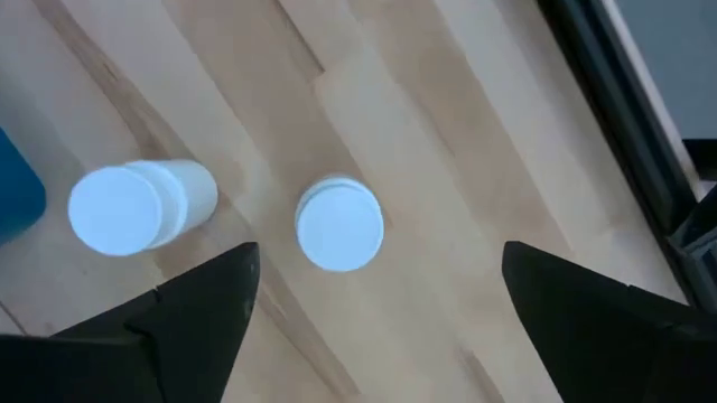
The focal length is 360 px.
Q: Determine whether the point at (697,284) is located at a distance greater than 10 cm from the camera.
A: Yes
